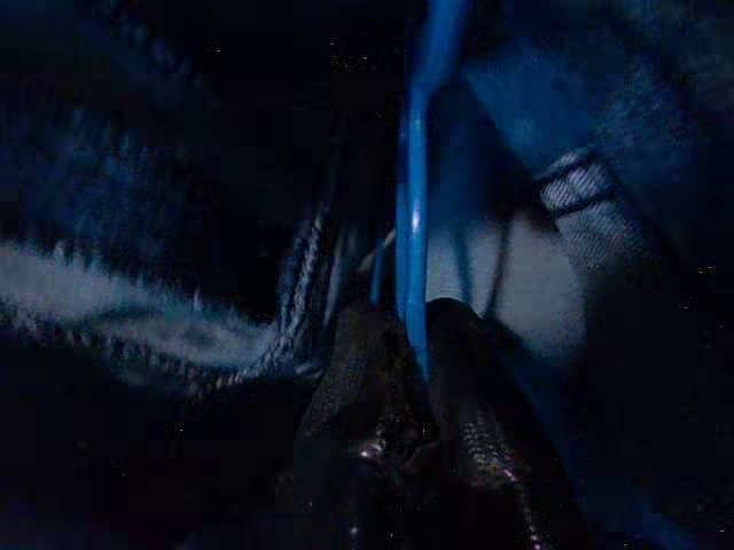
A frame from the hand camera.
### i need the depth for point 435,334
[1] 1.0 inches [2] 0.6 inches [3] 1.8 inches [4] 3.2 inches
4

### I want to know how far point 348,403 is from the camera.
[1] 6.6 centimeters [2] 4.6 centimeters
1

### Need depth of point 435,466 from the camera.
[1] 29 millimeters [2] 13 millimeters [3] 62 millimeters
3

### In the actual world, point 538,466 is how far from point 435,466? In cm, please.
1.3 centimeters

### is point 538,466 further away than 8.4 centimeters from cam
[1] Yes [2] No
2

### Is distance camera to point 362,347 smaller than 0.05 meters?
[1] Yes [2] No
2

